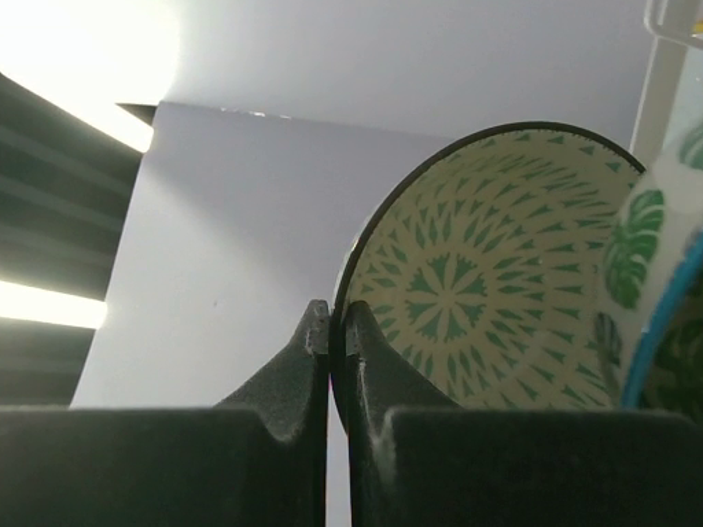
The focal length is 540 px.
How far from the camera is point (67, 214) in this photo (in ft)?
6.245

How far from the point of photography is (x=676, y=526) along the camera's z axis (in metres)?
0.031

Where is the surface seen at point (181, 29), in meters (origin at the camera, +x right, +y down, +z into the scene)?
(-0.183, -0.252, 0.570)

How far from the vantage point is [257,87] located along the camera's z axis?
676 mm

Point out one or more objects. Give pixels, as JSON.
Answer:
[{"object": "green leaf bowl", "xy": [698, 262]}]

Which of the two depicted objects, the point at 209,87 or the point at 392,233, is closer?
the point at 392,233

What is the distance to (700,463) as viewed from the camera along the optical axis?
0.108ft

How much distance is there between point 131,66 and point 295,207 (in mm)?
297

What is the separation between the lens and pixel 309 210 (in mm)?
734

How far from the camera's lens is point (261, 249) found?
75.7cm

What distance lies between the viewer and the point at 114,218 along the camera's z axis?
2.083 m

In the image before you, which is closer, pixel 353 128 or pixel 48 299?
pixel 353 128

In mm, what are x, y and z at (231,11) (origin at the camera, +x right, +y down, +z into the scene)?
(-115, -241, 508)

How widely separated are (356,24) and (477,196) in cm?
35.9

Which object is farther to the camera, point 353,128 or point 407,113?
point 353,128

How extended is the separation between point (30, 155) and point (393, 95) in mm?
1600

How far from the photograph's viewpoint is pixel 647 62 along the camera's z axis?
1.350 feet

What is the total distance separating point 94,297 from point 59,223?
0.342 metres
